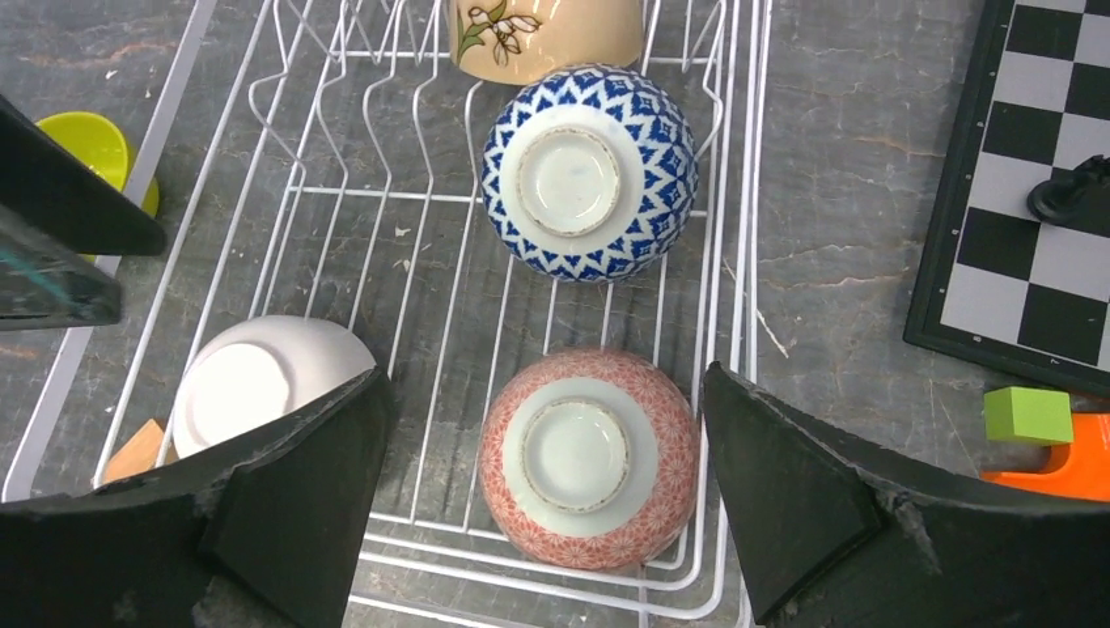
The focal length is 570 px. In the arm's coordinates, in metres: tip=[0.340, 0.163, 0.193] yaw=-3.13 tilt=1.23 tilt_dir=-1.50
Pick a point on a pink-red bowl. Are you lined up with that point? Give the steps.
Pink-red bowl: at (587, 458)
Where the gripper would land if it went straight down: (581, 430)
Gap right in the image ~ 0.003 m
Gap up in the image ~ -0.011 m
Image right, in the arm's axes = (cos(yaw), sin(yaw)) = (cos(-3.13), sin(-3.13)) = (-1.000, -0.012)
Image up, in the arm's axes = (-sin(yaw), cos(yaw)) = (0.012, -1.000)
Move = gap right * image right + gap up * image up = 0.003 * (-1.000, -0.012) + (-0.011) * (0.012, -1.000) = (-0.003, 0.011) m
New position = tip + move = (0.340, 0.163) + (-0.003, 0.011) = (0.337, 0.174) m
Distance to move = sqrt((-0.003)**2 + 0.011**2) = 0.011 m
Lined up (within 0.02 m)? 0.011 < 0.02, so yes
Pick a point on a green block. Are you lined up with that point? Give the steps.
Green block: at (1028, 415)
Where the gripper would land if it went straight down: (581, 430)
Gap right in the image ~ 0.211 m
Gap up in the image ~ 0.012 m
Image right, in the arm's axes = (cos(yaw), sin(yaw)) = (cos(-3.13), sin(-3.13)) = (-1.000, -0.012)
Image up, in the arm's axes = (-sin(yaw), cos(yaw)) = (0.012, -1.000)
Move = gap right * image right + gap up * image up = 0.211 * (-1.000, -0.012) + 0.012 * (0.012, -1.000) = (-0.211, -0.015) m
New position = tip + move = (0.340, 0.163) + (-0.211, -0.015) = (0.129, 0.148) m
Distance to move = sqrt((-0.211)**2 + (-0.015)**2) = 0.212 m
Lined up (within 0.02 m)? 0.212 >= 0.02, so no
